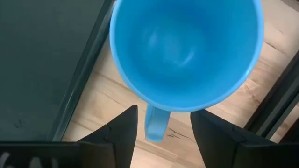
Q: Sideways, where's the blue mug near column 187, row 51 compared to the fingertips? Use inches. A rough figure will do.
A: 1 in right to line up with the blue mug near column 187, row 51.
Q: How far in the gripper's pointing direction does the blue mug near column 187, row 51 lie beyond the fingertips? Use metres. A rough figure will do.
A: The blue mug near column 187, row 51: 0.05 m.
